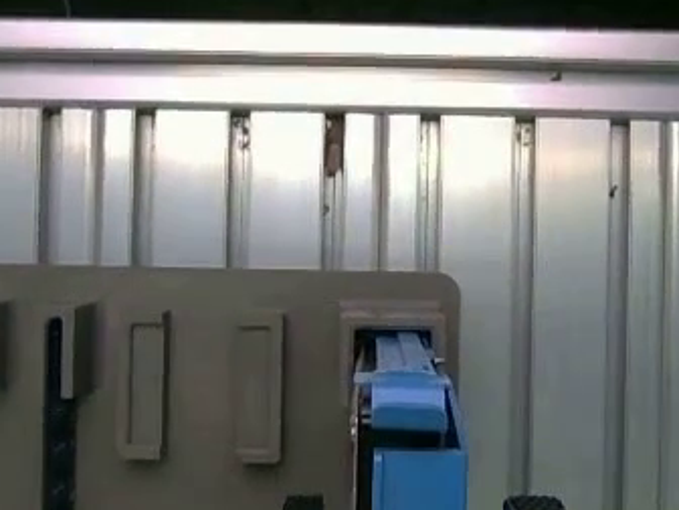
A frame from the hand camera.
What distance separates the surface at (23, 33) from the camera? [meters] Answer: 0.339 m from the camera.
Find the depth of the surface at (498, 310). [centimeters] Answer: Roughly 33.6 cm from the viewpoint.
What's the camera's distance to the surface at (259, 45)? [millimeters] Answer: It's roughly 336 mm from the lens.
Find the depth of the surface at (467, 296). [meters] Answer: About 0.337 m.
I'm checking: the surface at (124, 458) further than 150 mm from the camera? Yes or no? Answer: Yes
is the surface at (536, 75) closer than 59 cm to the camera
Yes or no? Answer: Yes
